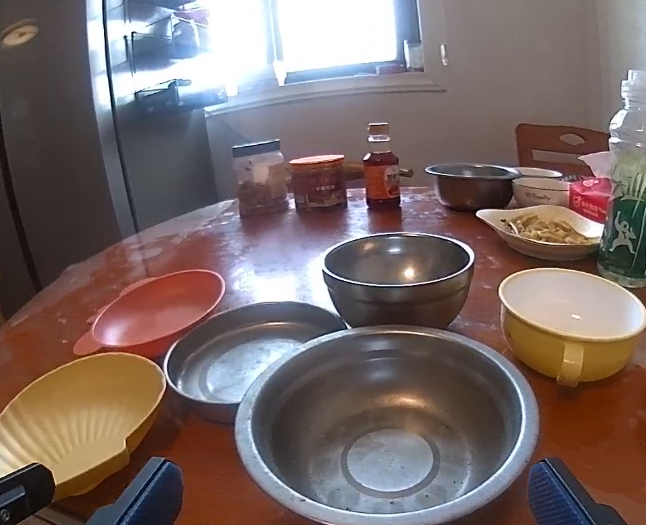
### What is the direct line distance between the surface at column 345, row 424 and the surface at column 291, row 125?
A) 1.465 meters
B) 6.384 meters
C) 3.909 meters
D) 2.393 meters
A) 1.465 meters

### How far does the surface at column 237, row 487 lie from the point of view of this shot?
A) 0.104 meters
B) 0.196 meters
B) 0.196 meters

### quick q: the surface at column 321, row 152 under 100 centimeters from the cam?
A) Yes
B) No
B) No

